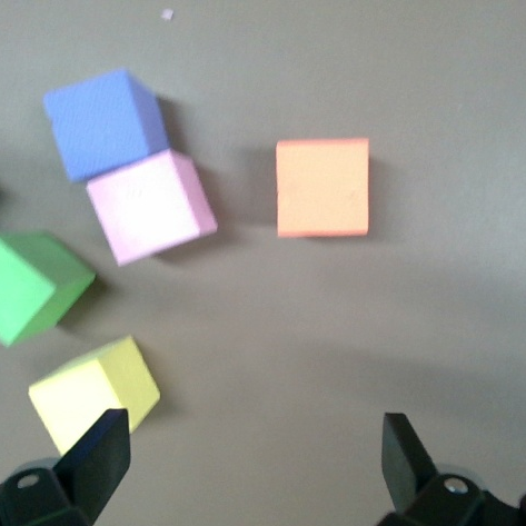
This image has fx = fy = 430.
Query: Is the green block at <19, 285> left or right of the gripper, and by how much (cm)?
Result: left 18.0 cm
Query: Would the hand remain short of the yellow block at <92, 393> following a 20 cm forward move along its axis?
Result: no
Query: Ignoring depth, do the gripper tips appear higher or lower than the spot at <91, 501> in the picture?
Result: higher
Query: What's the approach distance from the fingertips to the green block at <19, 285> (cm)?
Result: 14.7 cm
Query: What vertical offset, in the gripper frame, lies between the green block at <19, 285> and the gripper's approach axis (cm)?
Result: up 4.0 cm
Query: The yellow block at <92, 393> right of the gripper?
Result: no
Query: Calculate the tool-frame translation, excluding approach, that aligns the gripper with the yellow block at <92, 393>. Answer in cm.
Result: left 13.2 cm / down 4.2 cm
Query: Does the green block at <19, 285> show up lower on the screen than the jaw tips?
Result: no
